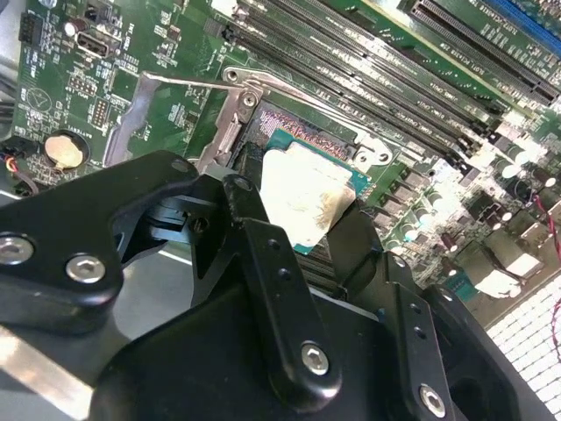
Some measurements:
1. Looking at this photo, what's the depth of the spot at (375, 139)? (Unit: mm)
Around 191 mm.
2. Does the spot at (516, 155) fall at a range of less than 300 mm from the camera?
yes
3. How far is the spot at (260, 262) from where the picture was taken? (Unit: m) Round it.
The spot at (260, 262) sits about 0.08 m away.
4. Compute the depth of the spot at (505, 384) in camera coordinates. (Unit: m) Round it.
The depth is 0.09 m.
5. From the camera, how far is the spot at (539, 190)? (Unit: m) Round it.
0.21 m.
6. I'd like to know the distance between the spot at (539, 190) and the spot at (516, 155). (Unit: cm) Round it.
roughly 4 cm
